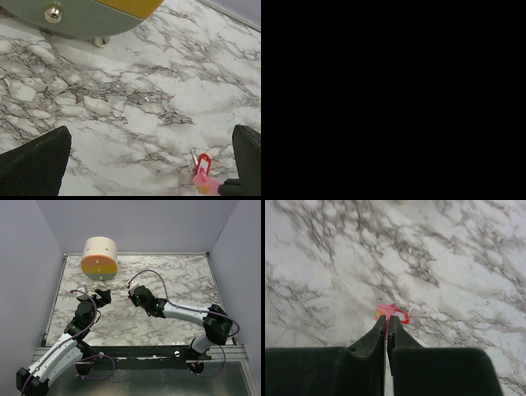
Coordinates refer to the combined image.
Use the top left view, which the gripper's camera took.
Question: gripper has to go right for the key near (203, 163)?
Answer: Yep

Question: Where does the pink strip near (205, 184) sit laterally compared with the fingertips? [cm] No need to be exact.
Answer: Right by 6 cm

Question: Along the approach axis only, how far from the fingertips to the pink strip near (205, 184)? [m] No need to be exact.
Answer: 0.08 m

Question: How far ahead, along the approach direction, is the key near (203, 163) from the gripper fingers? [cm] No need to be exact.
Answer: 12 cm

